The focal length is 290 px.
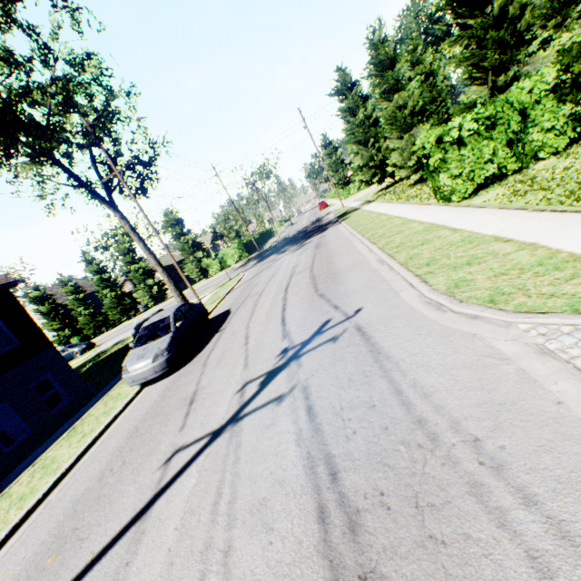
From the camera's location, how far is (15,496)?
662cm

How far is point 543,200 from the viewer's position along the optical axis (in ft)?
23.5

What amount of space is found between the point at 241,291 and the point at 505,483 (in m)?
15.7

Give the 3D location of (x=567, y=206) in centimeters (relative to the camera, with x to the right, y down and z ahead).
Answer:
(585, -177, 613)

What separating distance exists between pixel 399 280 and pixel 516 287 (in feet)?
9.33

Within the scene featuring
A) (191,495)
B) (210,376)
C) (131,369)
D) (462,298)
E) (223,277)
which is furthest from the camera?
(223,277)

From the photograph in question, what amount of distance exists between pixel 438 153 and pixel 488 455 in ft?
35.5

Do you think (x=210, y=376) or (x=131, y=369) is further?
(x=131, y=369)

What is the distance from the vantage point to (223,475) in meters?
4.04

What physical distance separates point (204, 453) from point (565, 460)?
4.50 meters

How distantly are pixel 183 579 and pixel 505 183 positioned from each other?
1305 centimetres

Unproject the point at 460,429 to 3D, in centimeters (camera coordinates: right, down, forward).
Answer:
(173, 141, 295)

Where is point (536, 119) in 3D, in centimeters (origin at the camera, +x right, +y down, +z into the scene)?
(840, -583, 990)

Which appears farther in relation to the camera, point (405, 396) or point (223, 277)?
point (223, 277)

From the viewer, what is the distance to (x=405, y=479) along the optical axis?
9.09 ft

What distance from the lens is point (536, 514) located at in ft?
6.88

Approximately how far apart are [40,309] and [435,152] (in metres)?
53.6

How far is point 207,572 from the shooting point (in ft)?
9.54

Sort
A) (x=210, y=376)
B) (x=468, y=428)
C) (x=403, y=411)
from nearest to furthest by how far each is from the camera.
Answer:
(x=468, y=428)
(x=403, y=411)
(x=210, y=376)

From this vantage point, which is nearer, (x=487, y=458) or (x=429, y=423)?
(x=487, y=458)

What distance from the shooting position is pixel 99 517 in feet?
15.0

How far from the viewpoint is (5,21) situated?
43.8ft

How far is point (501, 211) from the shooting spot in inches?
306
